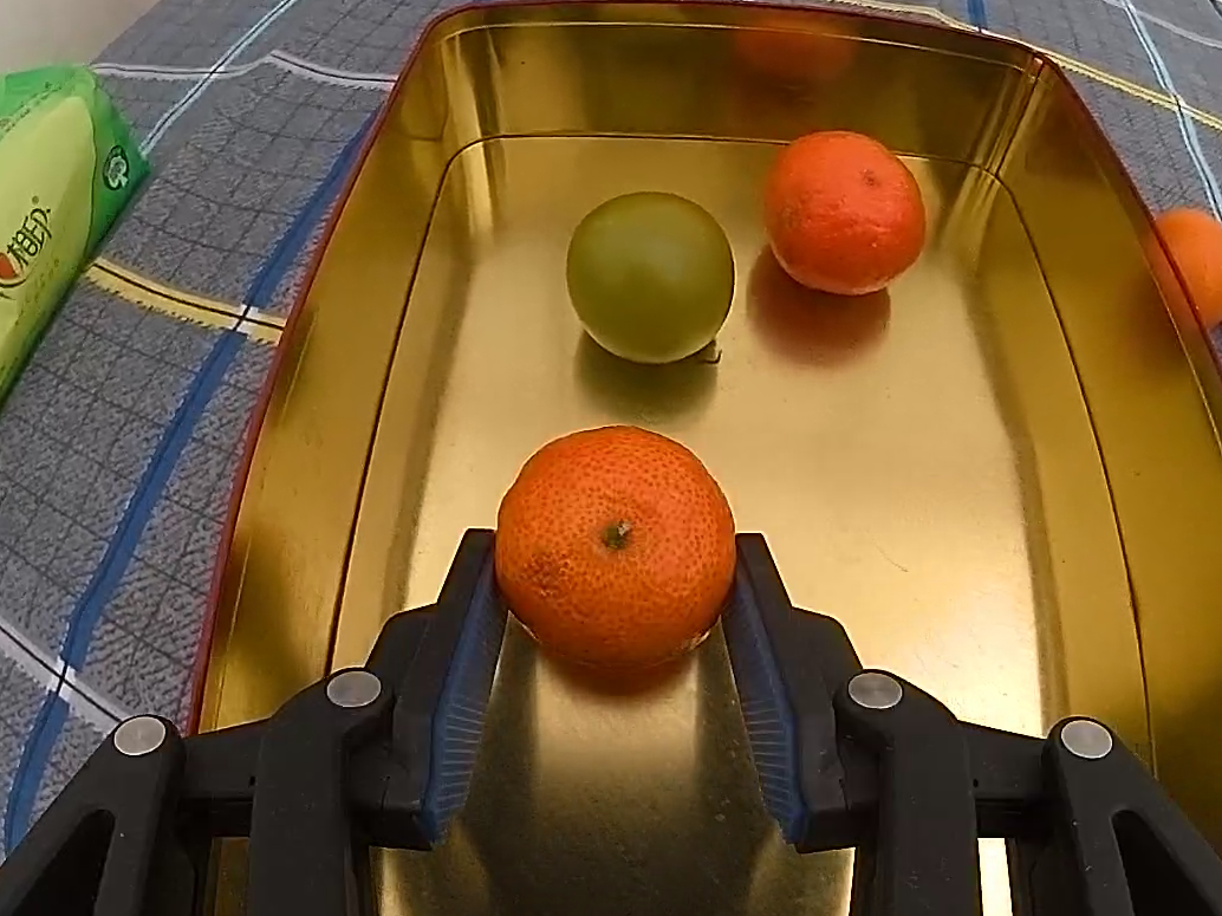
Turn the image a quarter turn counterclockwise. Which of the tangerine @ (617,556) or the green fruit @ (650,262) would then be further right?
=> the tangerine
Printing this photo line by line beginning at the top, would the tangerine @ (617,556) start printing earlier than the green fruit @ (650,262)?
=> no
